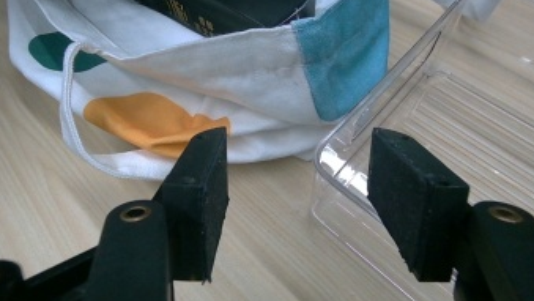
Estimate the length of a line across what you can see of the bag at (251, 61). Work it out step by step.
Physical size ≈ 24.8 cm
Endpoints: (13, 61), (386, 61)
Size in the image = 386 − 13 = 373 px
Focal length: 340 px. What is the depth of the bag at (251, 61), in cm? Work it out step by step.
Distance from the camera = focal length × physical size / size in the image = 340 × 24.8 / 373 = 22.6 cm
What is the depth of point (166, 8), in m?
0.266
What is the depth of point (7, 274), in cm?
5.8
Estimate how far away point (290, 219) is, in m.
0.208
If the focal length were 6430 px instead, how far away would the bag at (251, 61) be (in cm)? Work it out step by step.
Distance from the camera = focal length × physical size / size in the image = 6430 × 24.8 / 373 = 427.5 cm
